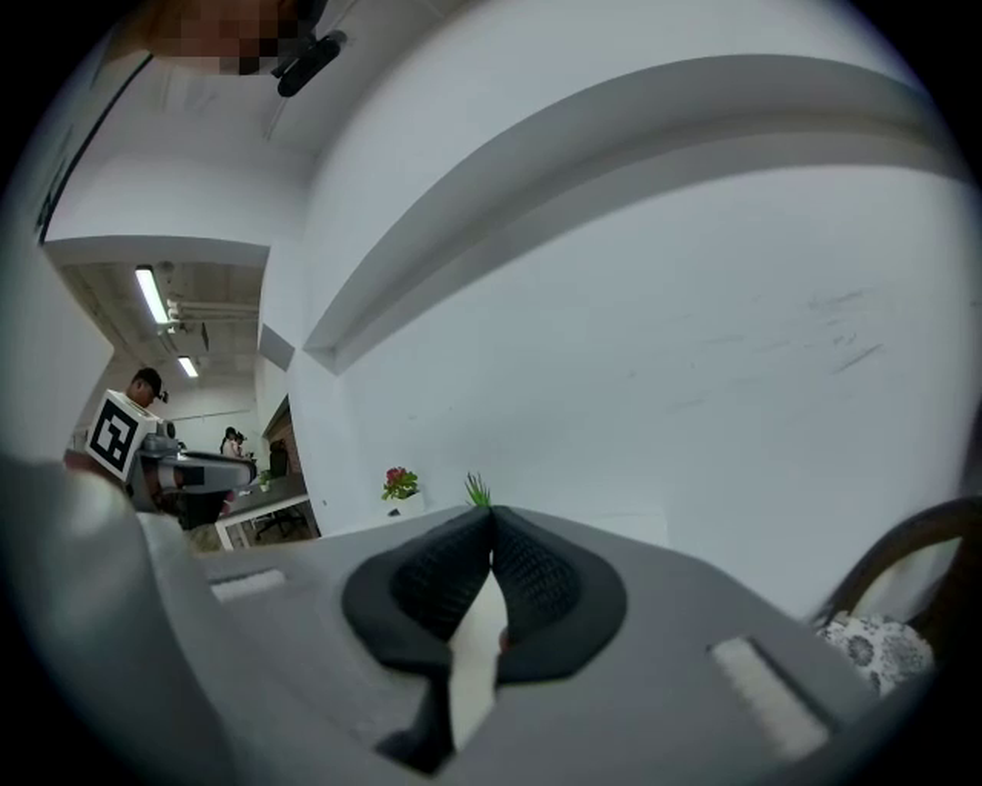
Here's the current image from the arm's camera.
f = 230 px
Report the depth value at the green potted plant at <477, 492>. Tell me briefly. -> I'd estimate 507 mm.
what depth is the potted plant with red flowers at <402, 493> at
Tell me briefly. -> Approximately 612 mm.
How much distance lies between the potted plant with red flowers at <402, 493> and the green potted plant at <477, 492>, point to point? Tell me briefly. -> My estimate is 257 mm.
